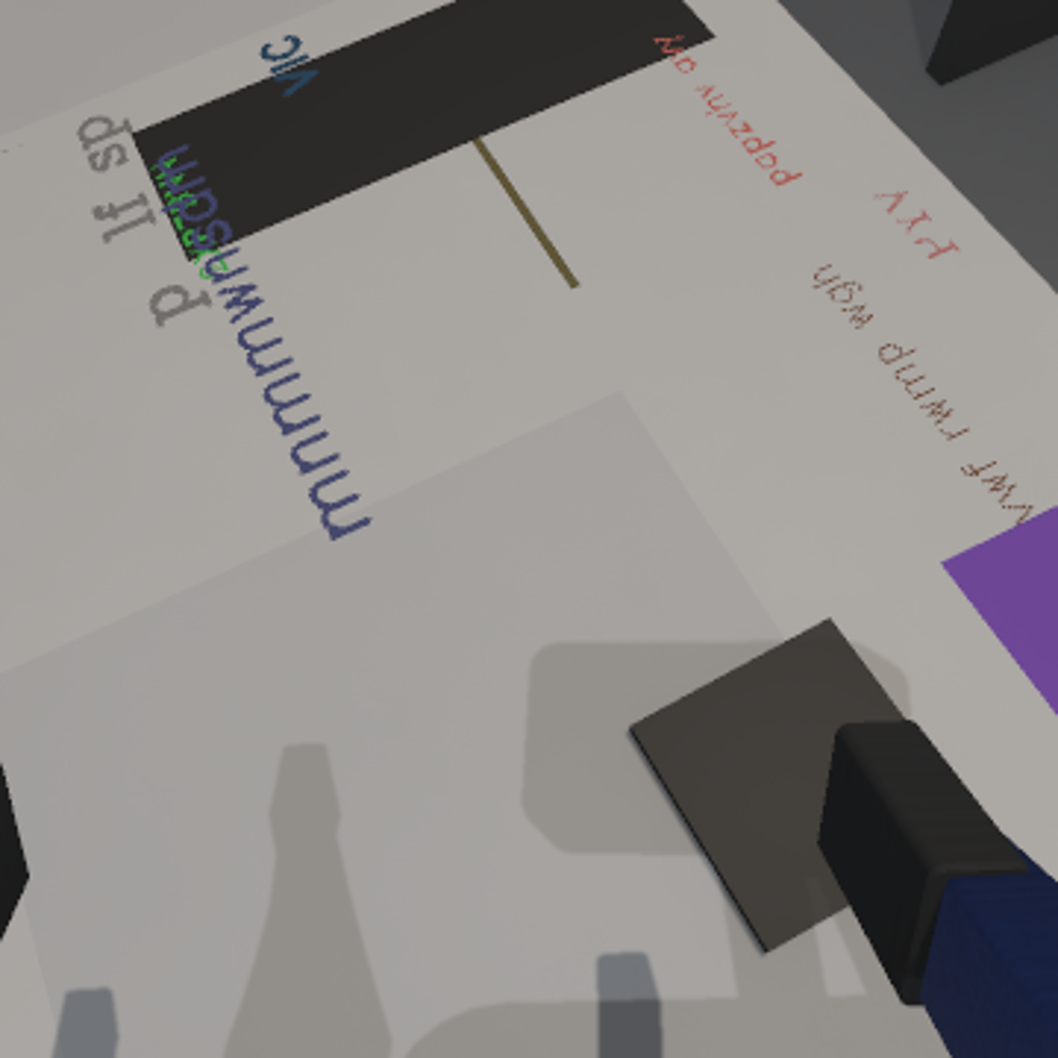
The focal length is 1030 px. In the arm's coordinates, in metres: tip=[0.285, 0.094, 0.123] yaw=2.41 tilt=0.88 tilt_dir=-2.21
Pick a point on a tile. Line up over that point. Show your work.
Tile: pixel (765, 774)
Going straight down, the gripper lands at: (482, 899)
Offset right in the picture: about 0.061 m
Offset up in the picture: about 0.021 m
Picture right, in the arm's axes = (cos(yaw), sin(yaw)) = (cos(2.41), sin(2.41)) = (-0.744, 0.668)
Picture up, in the arm's axes = (-sin(yaw), cos(yaw)) = (-0.668, -0.744)
Move = offset right * picture right + offset up * picture up = 0.061 * (-0.744, 0.668) + 0.021 * (-0.668, -0.744) = (-0.059, 0.025) m
Goal = tip + move = (0.285, 0.094) + (-0.059, 0.025) = (0.226, 0.119) m
Distance to move = sqrt((-0.059)^2 + 0.025^2) = 0.064 m
Lined up before moving (within 0.02 m)? 0.064 >= 0.02, so no
